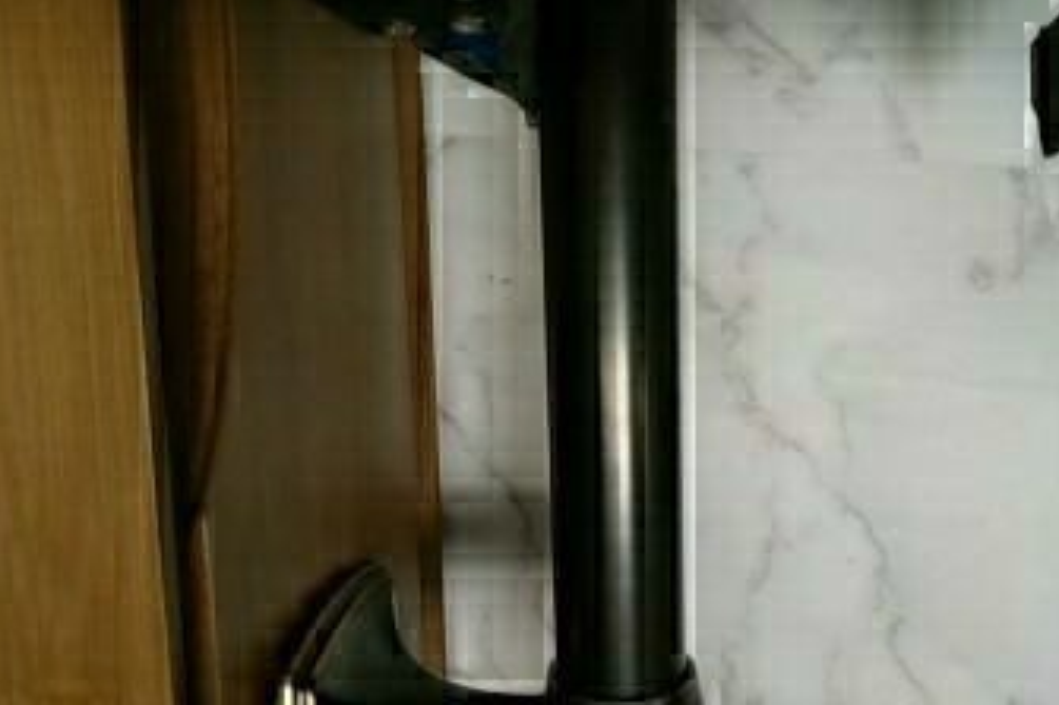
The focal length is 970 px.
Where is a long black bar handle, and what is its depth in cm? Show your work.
Location: (611, 327)
Endpoints: (548, 326), (674, 322)
Span in pixels = sqrt((674 - 548)^2 + (326 - 322)^2) = 126 px
Real span: about 2.0 cm
Distance from the camera = focal length * real span / span in pixels = 970 * 2.0 / 126 = 15.4 cm
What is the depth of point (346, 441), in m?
0.17
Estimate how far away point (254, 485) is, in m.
0.14
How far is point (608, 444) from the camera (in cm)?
15.1
